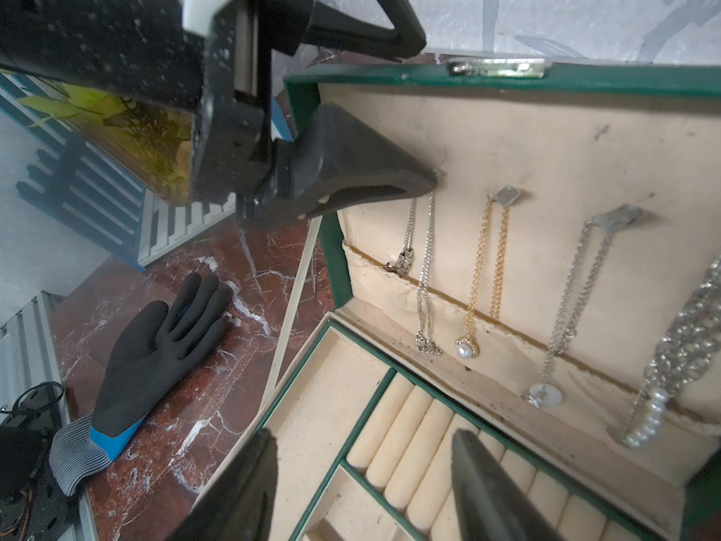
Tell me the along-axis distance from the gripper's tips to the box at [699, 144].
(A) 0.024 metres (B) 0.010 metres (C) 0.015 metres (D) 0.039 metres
D
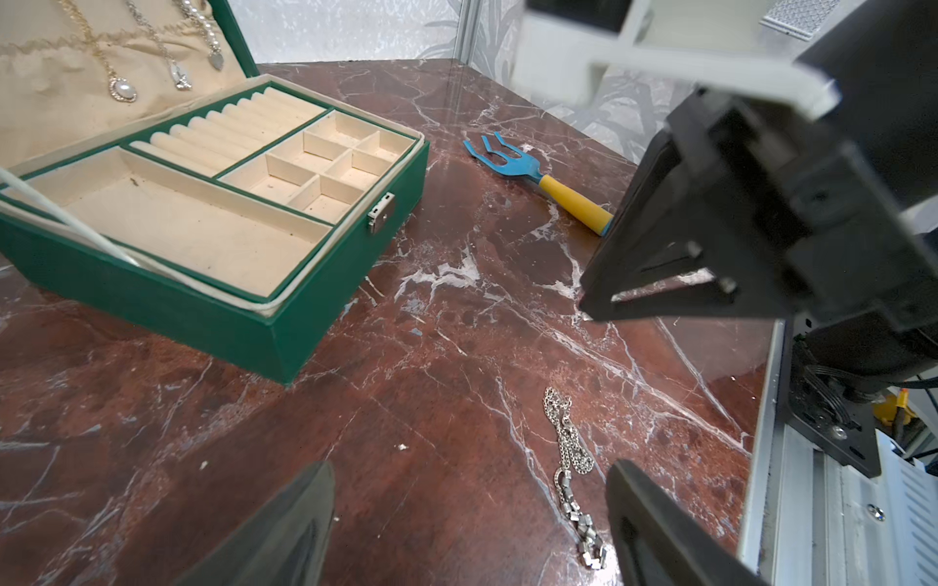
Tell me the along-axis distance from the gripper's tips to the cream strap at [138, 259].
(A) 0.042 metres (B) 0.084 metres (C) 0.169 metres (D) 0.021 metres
B
